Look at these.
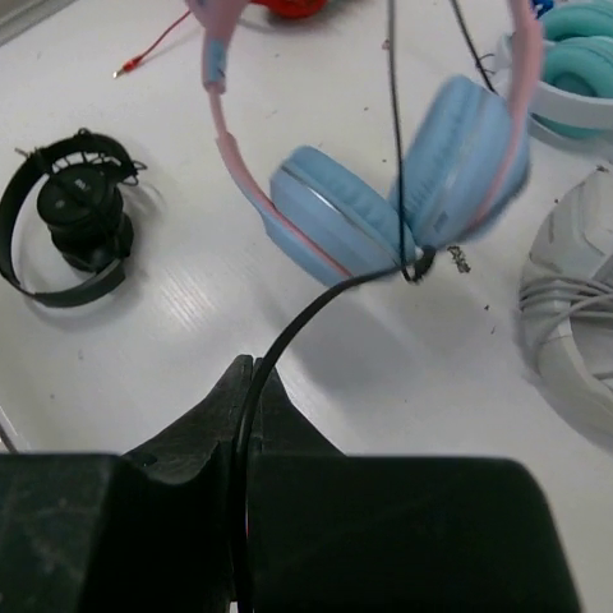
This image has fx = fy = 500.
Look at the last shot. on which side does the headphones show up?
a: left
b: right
a
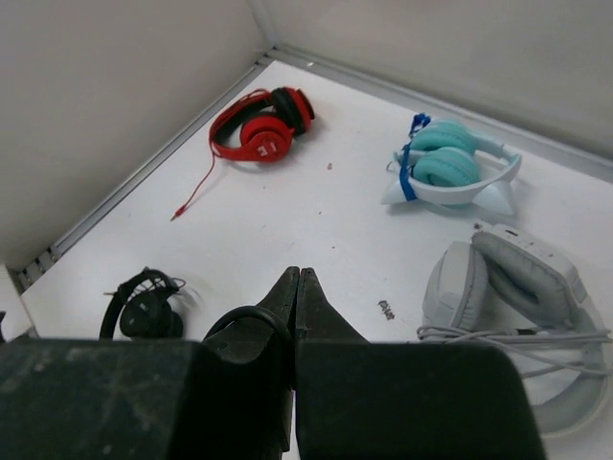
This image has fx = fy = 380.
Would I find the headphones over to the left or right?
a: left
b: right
b
